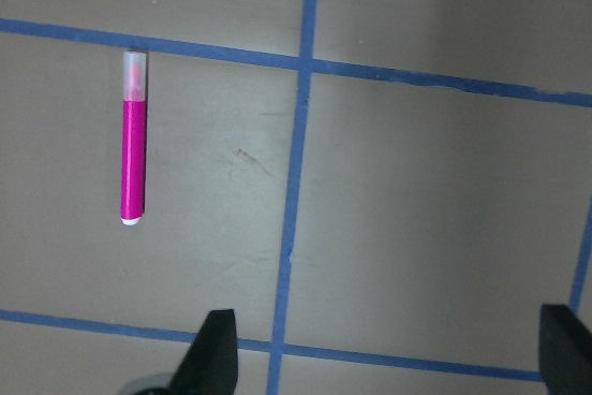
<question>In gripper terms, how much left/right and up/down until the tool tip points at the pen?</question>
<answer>left 0.178 m; up 0.025 m</answer>
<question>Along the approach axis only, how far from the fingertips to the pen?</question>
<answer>0.225 m</answer>
